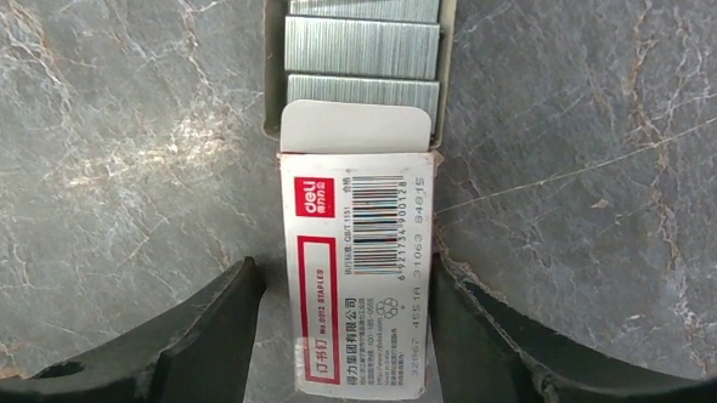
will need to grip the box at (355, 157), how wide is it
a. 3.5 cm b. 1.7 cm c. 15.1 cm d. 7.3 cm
a. 3.5 cm

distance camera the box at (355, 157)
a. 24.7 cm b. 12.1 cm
b. 12.1 cm

